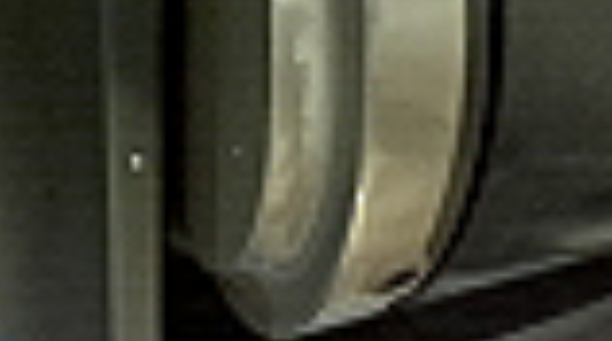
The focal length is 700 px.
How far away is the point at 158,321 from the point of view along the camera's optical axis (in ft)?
0.55

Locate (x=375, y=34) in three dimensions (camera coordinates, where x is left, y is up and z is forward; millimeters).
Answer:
(-10, 18, 93)

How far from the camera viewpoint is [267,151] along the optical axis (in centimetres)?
10.9

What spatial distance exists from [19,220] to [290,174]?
8.6 centimetres

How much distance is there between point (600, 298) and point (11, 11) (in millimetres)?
201

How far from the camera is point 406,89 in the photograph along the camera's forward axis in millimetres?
97

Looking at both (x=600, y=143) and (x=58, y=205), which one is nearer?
(x=600, y=143)

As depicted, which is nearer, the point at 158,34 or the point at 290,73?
the point at 290,73

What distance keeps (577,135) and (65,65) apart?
0.341 ft

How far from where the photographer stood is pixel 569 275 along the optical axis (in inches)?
9.68

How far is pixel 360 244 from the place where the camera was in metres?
0.11

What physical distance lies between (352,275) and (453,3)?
46mm

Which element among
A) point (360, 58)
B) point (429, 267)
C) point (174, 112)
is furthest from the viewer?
point (174, 112)

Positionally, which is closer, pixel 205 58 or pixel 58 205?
pixel 205 58

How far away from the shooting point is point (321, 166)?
106 millimetres

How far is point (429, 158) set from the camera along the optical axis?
10.3 cm

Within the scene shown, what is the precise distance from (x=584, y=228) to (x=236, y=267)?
0.219ft

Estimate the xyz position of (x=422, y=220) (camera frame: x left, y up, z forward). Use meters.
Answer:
(-0.019, -0.008, 0.109)

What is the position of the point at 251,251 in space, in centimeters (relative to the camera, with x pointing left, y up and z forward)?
(0.9, -1.4, 12.4)

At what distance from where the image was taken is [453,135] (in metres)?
0.10

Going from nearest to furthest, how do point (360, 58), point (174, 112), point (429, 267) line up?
point (360, 58), point (429, 267), point (174, 112)

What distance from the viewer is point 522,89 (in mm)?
103

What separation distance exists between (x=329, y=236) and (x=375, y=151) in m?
0.02
